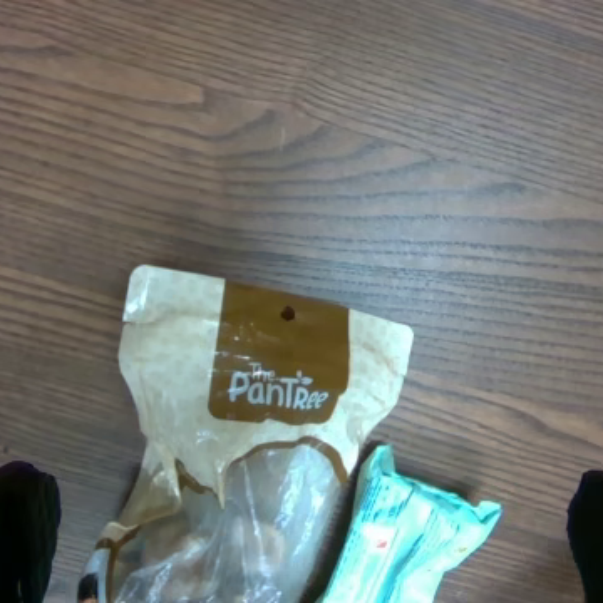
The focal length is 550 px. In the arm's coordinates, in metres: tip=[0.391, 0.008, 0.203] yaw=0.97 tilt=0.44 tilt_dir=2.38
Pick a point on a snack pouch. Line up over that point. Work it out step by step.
Snack pouch: at (263, 369)
Going straight down, the gripper lands at: (281, 369)
Error right in the picture ≈ -0.008 m
Error up in the picture ≈ 0.001 m
Picture right, in the arm's axes = (cos(yaw), sin(yaw)) = (cos(0.97), sin(0.97)) = (0.565, 0.825)
Picture up, in the arm's axes = (-sin(yaw), cos(yaw)) = (-0.825, 0.565)
Move = error right * picture right + error up * picture up = -0.008 * (0.565, 0.825) + 0.001 * (-0.825, 0.565) = (-0.005, -0.006) m
Goal = tip + move = (0.391, 0.008) + (-0.005, -0.006) = (0.386, 0.002) m
Distance to move = sqrt((-0.005)^2 + (-0.006)^2) = 0.008 m
Lined up before the move (within 0.02 m)? 0.008 < 0.02, so yes
